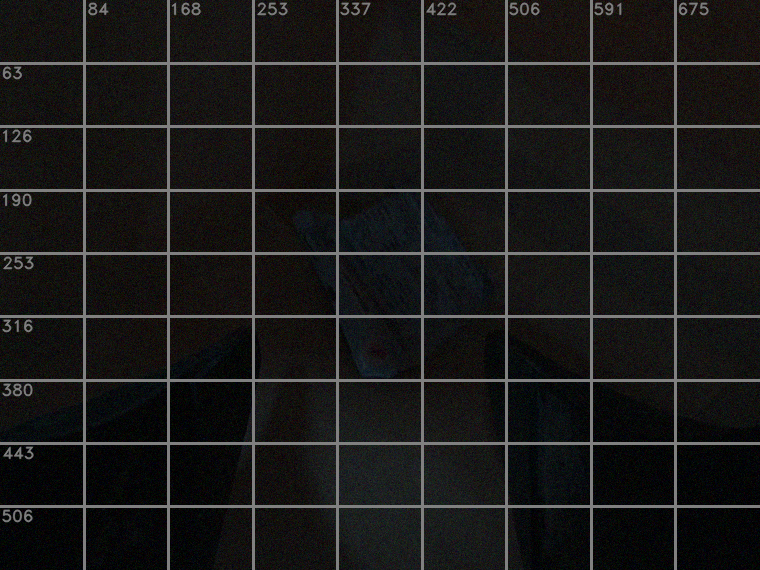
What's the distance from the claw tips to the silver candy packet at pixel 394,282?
7.6 cm.
